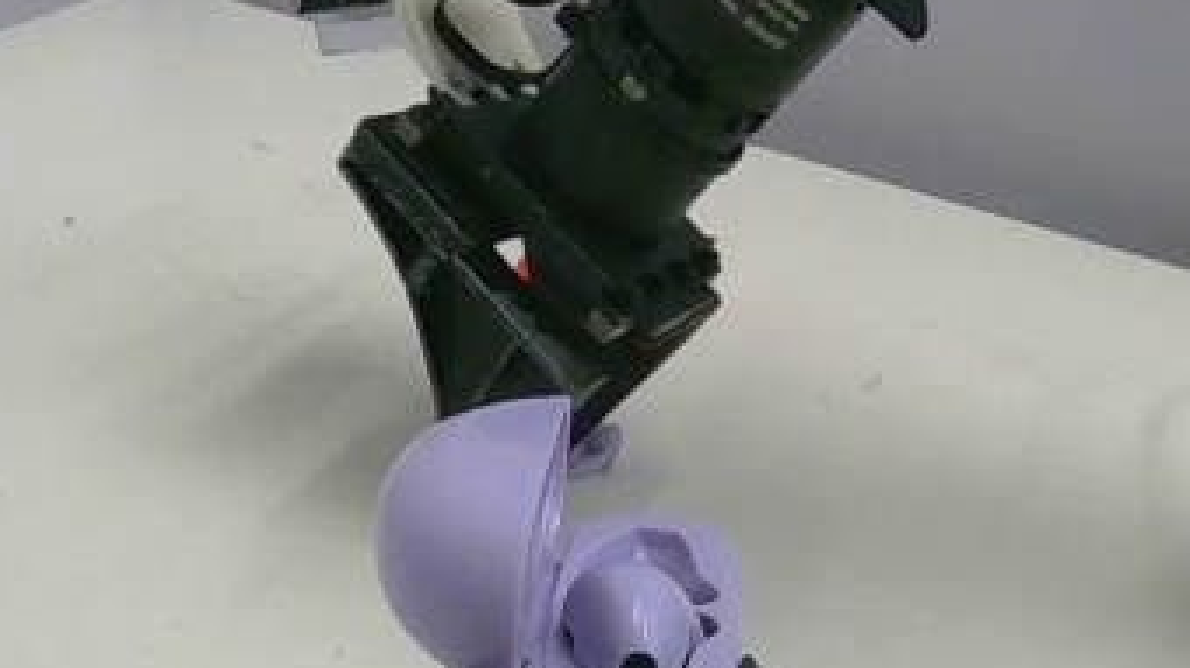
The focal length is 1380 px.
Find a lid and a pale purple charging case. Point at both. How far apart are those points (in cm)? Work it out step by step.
Lid: at (470, 498), depth ≈ 13.1 cm
Pale purple charging case: at (484, 585), depth ≈ 12.8 cm
Offset across the image ≈ 0.8 cm
Depth offset = 13.1 − 12.8 = 0.3 cm
Straight-line distance = √(offset across the image² + depth offset²) = √(0.8² + 0.3²) = 0.9 cm
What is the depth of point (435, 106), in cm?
39.5
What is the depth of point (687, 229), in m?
0.436
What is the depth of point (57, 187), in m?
0.626
